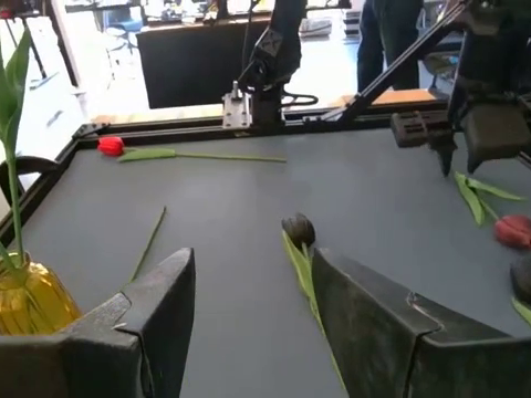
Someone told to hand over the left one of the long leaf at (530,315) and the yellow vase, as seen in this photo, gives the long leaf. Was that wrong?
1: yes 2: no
1: yes
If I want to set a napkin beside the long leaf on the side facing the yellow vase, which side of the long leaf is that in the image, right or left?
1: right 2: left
2: left
